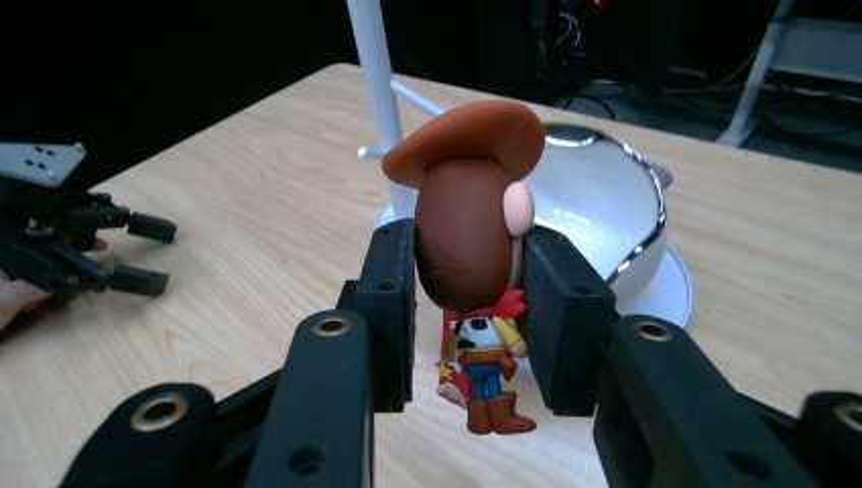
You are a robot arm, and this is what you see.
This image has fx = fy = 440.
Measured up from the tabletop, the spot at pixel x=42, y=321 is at 0.0cm.
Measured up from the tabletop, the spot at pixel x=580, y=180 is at 7.0cm.
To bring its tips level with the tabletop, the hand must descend 17.7cm.
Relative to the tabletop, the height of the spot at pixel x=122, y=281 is 3.1cm.
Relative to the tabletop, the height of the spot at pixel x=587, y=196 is 6.0cm.
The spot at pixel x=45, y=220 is 9.5cm above the tabletop.
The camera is 25.9cm above the tabletop.
